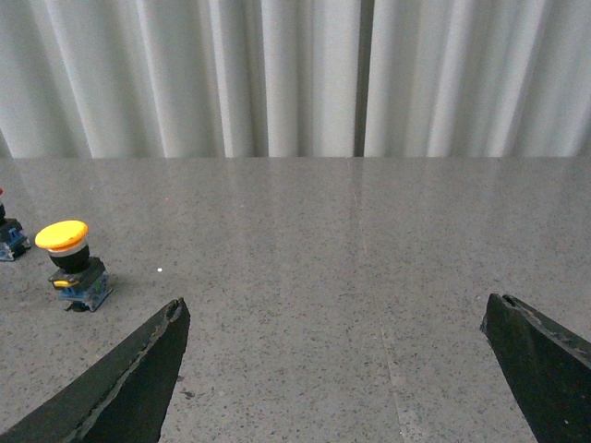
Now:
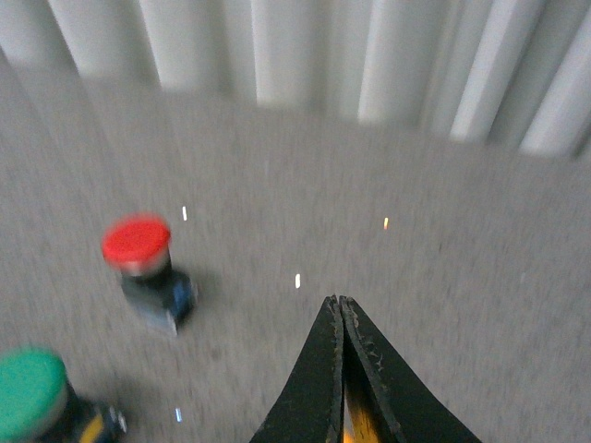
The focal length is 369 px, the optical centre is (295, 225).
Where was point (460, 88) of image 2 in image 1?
[221, 122]
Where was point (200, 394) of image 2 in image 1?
[31, 276]
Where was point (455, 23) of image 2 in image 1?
[206, 85]
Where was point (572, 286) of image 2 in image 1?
[269, 202]
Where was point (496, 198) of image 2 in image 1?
[241, 175]
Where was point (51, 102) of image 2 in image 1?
out of view
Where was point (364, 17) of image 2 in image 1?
[149, 86]
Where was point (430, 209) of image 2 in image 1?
[199, 185]
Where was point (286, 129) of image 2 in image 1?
[111, 162]
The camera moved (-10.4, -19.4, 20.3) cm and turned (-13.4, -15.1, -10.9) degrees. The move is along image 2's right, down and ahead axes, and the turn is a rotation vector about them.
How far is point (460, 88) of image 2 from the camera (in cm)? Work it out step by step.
Match in image 1: (221, 122)
Lens distortion: small
With the camera's turn undone = (221, 122) rotated by (13.4, 15.1, 10.9) degrees = (348, 18)
Parallax in x = 348 − 460 = -112 px
Pixels from centre = 348 − 295 = 53 px
Depth = (focal length × move right − pixels from centre × move ahead) ÷ parallax = (369 × (-10.4) − 53 × 20.3) ÷ (-112) = (-3837.6 − 1075.9) ÷ (-112) = -4913.5 ÷ (-112) = 43.9 cm
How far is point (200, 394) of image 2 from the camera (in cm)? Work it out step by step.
Match in image 1: (31, 276)
Lens distortion: small
With the camera's turn undone = (31, 276) rotated by (13.4, 15.1, 10.9) degrees = (159, 152)
Parallax in y = 152 − 394 = -242 px
Pixels from centre = 152 − 225 = -73 px
Depth = (focal length × move down − pixels from centre × move ahead) ÷ parallax = (369 × (-19.4) − (-73) × 20.3) ÷ (-242) = (-7158.6 − (-1481.9)) ÷ (-242) = -5676.7 ÷ (-242) = 23.5 cm
